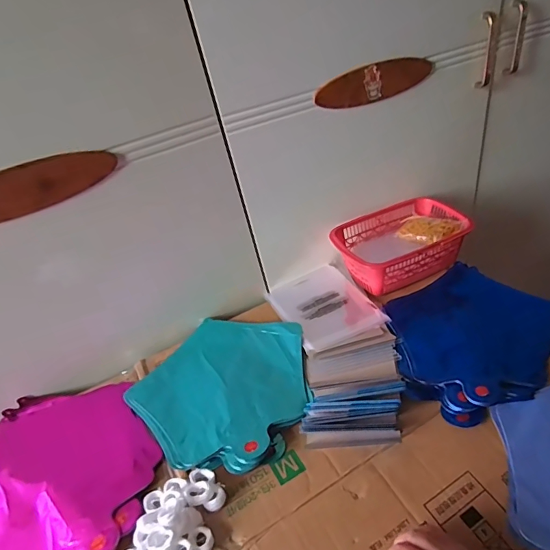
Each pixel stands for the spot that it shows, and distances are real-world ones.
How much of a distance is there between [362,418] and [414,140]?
1.757 ft

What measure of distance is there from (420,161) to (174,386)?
0.59m

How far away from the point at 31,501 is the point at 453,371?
51.8 cm

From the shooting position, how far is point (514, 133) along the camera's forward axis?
113.1 cm

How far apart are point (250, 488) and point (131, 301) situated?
0.35 m

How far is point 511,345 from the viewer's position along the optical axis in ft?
1.76

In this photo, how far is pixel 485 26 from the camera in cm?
65.3

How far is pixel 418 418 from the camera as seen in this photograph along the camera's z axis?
498mm

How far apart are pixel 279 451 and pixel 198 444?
0.10 metres

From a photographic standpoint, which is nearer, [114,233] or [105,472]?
[105,472]

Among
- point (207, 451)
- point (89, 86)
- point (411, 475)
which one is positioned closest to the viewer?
point (411, 475)

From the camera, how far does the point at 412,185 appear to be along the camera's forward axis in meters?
0.84

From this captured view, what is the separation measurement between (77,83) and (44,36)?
0.206ft

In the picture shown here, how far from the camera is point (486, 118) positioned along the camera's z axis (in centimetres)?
75.2

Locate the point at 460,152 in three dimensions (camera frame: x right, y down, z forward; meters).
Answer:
(0.348, -0.226, 0.793)

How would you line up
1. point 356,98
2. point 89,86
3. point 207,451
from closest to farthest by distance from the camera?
point 207,451
point 356,98
point 89,86

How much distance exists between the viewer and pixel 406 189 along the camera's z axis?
84.8 centimetres

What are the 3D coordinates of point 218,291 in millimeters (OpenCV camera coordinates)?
(-87, 30, 741)

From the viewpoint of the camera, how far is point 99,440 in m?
0.57

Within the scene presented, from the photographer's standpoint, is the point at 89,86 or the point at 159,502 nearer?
the point at 159,502

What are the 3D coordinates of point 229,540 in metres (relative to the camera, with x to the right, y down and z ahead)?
(-0.046, 0.277, 0.443)

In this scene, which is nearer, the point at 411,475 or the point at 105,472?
the point at 411,475

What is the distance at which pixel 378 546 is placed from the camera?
40.4 centimetres
